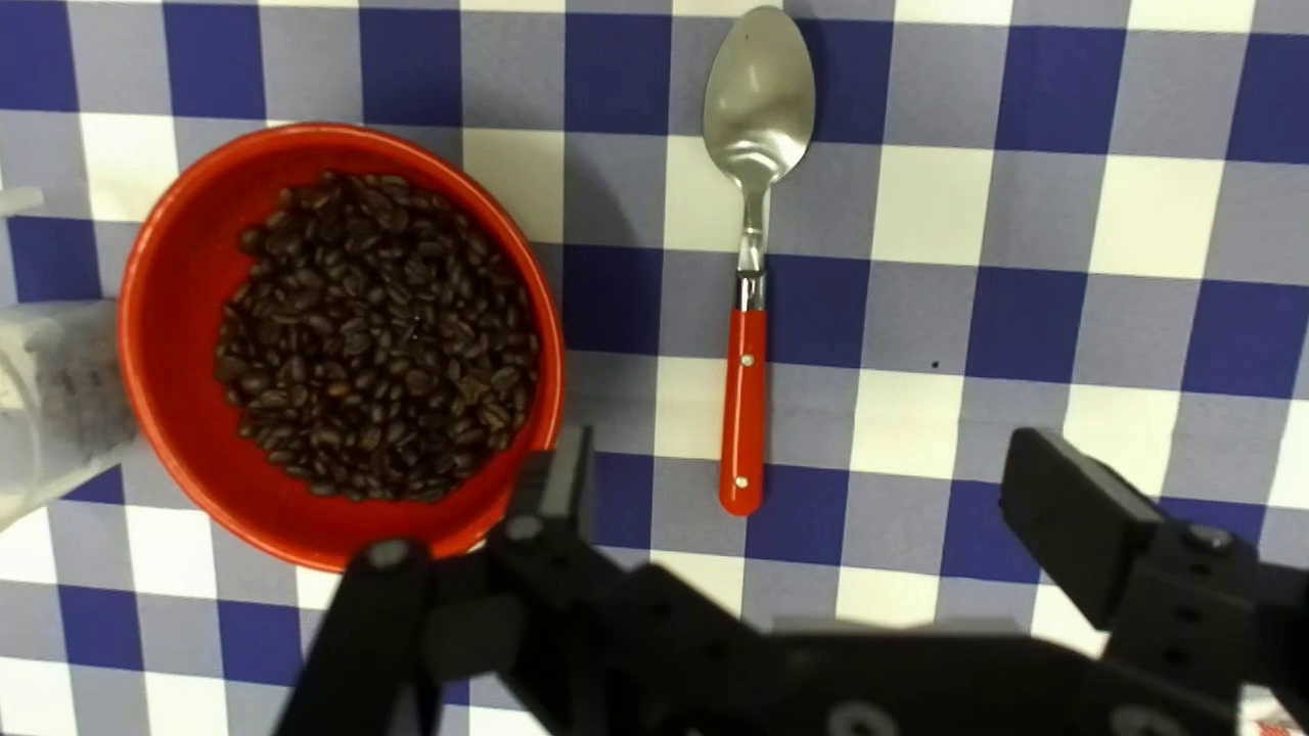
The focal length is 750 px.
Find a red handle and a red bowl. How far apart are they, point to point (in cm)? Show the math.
Red handle: pixel (748, 343), depth ≈ 29.0 cm
Red bowl: pixel (188, 264), depth ≈ 29.0 cm
Gap across the image ≈ 21.8 cm
Depth gap = 29.0 - 29.0 = 0.0 cm
Straight-line distance = sqrt(gap across the image^2 + depth gap^2) = sqrt(21.8^2 + 0.0^2) = 21.8 cm
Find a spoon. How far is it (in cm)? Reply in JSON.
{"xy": [761, 75], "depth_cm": 26.8}
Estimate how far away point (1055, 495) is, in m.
0.139
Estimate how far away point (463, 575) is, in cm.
11.4
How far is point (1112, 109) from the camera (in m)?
0.269
